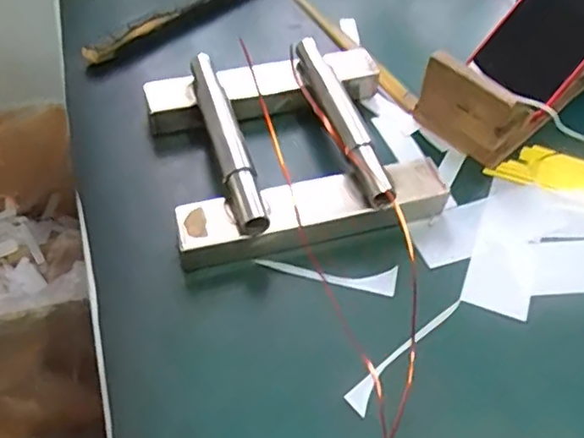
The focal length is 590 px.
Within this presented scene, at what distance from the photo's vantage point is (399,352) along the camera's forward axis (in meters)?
0.371

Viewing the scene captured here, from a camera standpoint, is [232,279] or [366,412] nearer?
[366,412]

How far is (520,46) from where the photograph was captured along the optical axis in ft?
1.670

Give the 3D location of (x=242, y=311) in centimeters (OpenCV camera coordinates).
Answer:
(-3.3, 6.2, 39.7)

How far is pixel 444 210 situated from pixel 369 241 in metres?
0.065

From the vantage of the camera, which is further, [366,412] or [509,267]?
[509,267]

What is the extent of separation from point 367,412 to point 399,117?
264 millimetres

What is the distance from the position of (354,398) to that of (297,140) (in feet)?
0.779

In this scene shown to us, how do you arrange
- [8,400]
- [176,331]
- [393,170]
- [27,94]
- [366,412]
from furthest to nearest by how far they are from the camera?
[27,94]
[8,400]
[393,170]
[176,331]
[366,412]

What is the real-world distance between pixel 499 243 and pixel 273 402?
0.660ft

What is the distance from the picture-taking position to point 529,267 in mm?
417

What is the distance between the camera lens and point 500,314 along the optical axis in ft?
1.290

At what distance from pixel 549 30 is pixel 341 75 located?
18.4 centimetres

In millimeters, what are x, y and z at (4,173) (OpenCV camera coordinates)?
(-490, -77, 1005)

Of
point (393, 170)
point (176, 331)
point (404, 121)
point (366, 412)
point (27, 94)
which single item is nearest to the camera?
point (366, 412)

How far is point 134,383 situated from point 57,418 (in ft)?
2.360

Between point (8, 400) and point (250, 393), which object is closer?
point (250, 393)

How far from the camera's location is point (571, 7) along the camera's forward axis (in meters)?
0.506

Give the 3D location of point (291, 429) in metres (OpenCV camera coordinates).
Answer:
(0.000, 0.123, 0.344)

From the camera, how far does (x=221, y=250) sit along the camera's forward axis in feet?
1.322

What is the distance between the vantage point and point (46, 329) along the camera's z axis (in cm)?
70.8

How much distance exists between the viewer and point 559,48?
51.1 centimetres

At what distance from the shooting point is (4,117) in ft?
2.924
